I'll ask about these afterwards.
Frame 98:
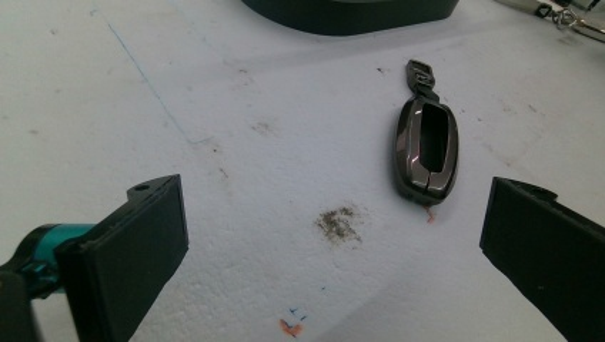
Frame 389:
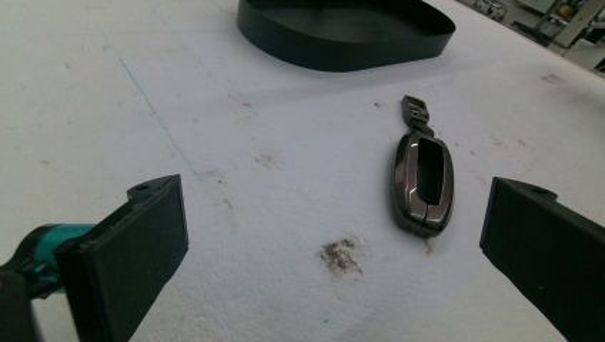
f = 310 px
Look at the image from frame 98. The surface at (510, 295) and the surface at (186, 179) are 17.2 centimeters apart.
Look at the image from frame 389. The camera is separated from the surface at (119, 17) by 27.0 centimeters.
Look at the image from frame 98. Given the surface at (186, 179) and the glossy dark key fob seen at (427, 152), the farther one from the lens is the glossy dark key fob seen at (427, 152).
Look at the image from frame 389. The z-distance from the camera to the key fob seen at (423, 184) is 19.5 centimeters.
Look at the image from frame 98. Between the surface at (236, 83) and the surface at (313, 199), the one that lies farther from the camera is the surface at (236, 83).
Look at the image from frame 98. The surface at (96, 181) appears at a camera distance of 14.3 centimeters.
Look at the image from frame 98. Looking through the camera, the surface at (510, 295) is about 15.4 centimeters away.
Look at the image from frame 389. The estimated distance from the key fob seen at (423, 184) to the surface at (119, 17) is 28.7 centimeters.
